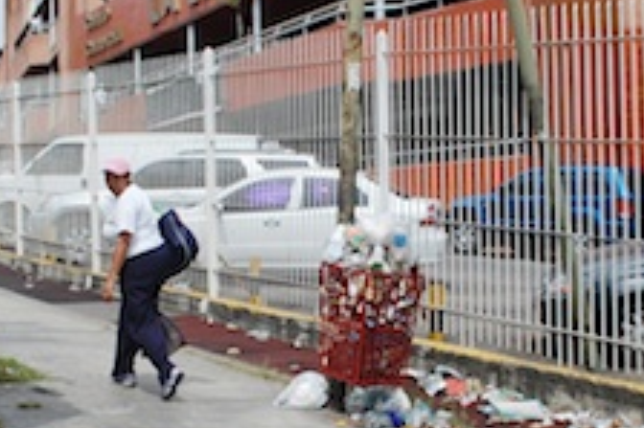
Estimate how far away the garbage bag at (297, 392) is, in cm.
827.3
